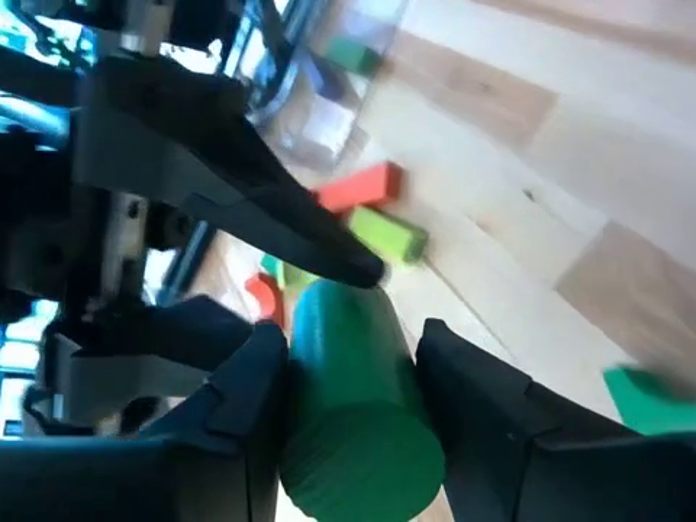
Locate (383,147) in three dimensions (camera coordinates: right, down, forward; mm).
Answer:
(30, -99, 412)

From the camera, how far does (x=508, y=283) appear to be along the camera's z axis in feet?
0.949

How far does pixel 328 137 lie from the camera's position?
0.485 m

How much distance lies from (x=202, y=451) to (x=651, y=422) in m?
0.204

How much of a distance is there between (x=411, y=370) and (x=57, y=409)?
115mm

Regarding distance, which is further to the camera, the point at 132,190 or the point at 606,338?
the point at 606,338

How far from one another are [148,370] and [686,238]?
23.4cm

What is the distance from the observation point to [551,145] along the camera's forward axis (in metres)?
0.288

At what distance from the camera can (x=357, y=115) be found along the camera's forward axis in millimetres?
453

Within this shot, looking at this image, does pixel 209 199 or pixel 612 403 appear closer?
pixel 209 199

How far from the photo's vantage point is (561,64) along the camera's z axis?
29.4cm

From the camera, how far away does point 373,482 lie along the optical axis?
0.082 meters

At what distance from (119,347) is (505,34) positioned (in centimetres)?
32.1

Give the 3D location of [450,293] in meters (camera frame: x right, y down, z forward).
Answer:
(0.067, 0.022, 0.321)

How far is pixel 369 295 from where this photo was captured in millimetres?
121

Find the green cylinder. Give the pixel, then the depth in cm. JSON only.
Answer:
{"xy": [360, 392], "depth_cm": 8.1}

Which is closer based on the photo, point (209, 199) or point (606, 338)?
point (209, 199)

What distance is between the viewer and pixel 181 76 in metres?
0.120
